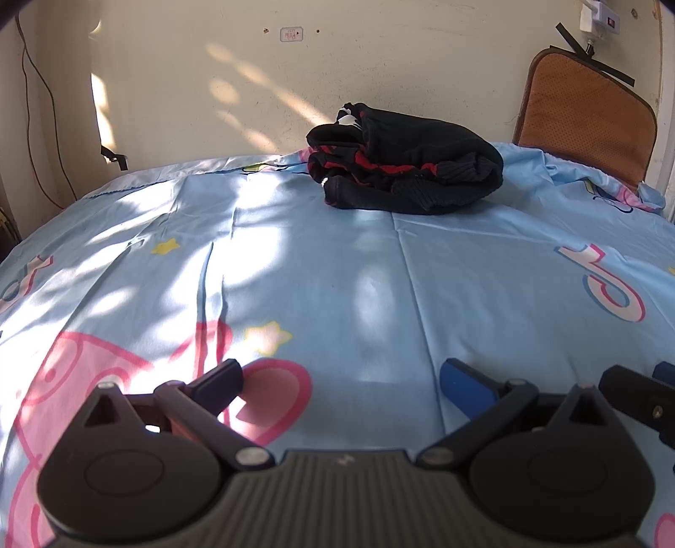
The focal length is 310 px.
The range from the camera to the small sticker at (291,33) is 33.4 cm.
The spot at (300,394) has a depth from the camera of 13.9 cm.
In camera coordinates, the spot at (87,213) has a depth of 33.3 cm.
In camera coordinates, the spot at (215,261) has a depth of 22.7 cm.
The spot at (473,135) lies at roughly 27.7 cm from the camera.
From the spot at (140,343) to the small sticker at (291,33) it is 43.9 cm.
